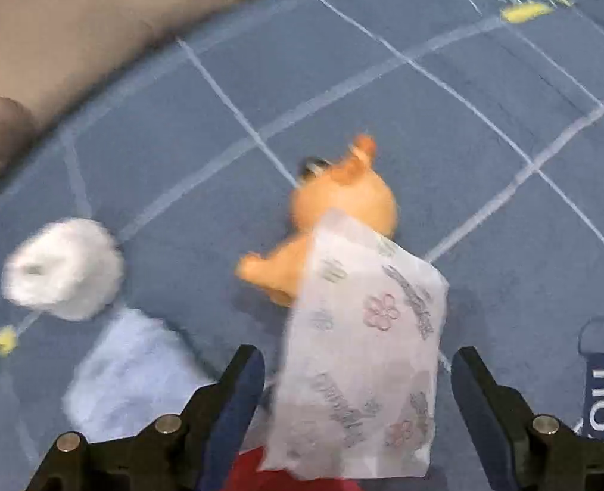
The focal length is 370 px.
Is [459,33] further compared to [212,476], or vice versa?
[459,33]

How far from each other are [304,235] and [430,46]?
20.4cm

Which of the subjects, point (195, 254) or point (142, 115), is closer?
point (195, 254)

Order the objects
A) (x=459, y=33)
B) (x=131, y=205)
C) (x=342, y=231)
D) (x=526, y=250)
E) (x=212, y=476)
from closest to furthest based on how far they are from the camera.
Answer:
(x=212, y=476) → (x=342, y=231) → (x=526, y=250) → (x=131, y=205) → (x=459, y=33)

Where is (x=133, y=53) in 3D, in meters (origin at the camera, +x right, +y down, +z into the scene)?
(-0.154, -0.165, 0.265)

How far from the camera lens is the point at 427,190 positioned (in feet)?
0.639

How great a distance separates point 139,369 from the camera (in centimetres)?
14.9

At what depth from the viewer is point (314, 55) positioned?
0.827 feet

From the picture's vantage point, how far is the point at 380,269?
138 millimetres

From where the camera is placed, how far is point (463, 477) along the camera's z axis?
0.134 m

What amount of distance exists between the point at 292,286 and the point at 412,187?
9.8cm

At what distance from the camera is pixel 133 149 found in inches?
9.45

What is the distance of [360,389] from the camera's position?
0.122 meters

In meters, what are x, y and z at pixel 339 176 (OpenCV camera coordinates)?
(0.015, -0.028, 0.147)

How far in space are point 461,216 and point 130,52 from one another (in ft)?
0.968

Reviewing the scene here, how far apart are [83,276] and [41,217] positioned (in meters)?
0.119

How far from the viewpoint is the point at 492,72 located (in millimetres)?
226

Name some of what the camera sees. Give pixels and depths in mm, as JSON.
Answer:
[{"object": "blue checked bedspread", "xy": [512, 127], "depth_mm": 204}, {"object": "orange plush toy", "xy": [347, 205], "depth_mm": 143}, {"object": "white floral tissue pack", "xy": [363, 366], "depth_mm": 125}, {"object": "pale blue cloth", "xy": [136, 377], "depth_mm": 147}, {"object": "white fluffy roll", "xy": [62, 267], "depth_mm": 157}]
